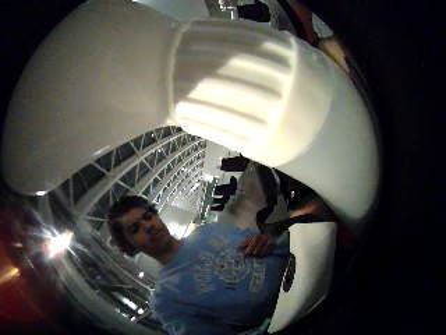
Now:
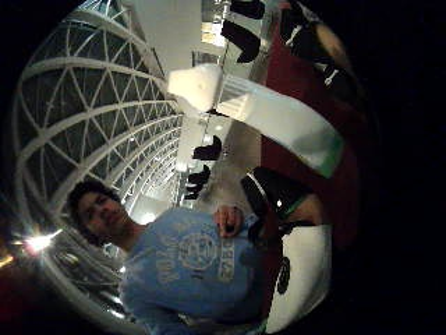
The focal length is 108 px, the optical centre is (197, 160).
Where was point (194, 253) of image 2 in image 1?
[229, 268]
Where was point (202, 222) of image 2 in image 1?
[237, 241]
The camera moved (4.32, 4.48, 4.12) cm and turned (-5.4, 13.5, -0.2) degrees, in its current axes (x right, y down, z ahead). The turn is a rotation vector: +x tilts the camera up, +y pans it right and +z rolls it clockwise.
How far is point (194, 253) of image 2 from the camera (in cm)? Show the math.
In image 1: (229, 268)
Lens distortion: too large to triangulate
Depth ≈ 23.3 cm
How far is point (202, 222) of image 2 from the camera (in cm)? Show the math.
In image 1: (237, 241)
Lens distortion: too large to triangulate
Depth ≈ 33.4 cm
